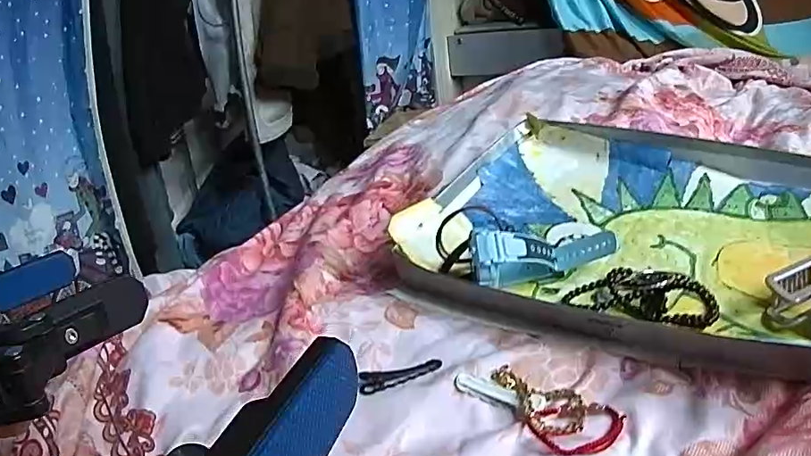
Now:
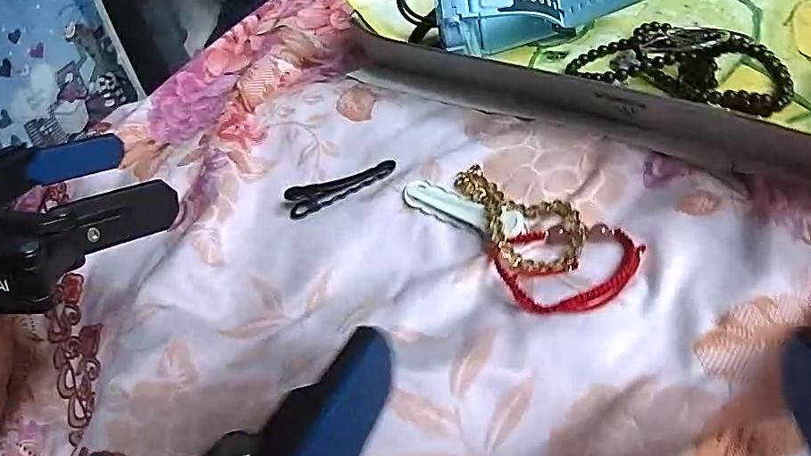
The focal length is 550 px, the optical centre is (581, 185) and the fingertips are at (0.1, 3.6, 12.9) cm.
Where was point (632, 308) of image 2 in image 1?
[622, 452]
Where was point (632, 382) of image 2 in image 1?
out of view
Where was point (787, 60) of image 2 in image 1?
[715, 290]
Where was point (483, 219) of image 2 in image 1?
[517, 400]
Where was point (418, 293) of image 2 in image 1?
[475, 446]
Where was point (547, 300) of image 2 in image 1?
[568, 447]
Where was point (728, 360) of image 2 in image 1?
out of view
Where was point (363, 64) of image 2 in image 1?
[397, 284]
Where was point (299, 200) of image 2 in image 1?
[367, 382]
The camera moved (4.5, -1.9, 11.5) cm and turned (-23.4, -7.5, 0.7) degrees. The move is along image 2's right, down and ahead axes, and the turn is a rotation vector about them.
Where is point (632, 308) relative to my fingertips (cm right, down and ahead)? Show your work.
In image 1: (622, 452)
Lens distortion: too large to triangulate
Depth: about 19.9 cm
Right of the camera: about 1.9 cm
Down from the camera: about 4.6 cm
Offset = (right, down, depth) - fingertips = (1.9, 4.6, 19.9) - (0.1, 3.6, 12.9) = (1.8, 1.0, 7.0) cm
Between the fingers? no
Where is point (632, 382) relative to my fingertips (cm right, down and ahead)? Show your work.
In image 1: out of view, so can't triangulate
Depth: about 18.0 cm
Right of the camera: about 1.8 cm
Down from the camera: about 6.8 cm
Offset = (right, down, depth) - fingertips = (1.8, 6.8, 18.0) - (0.1, 3.6, 12.9) = (1.7, 3.2, 5.1) cm
Between the fingers? no
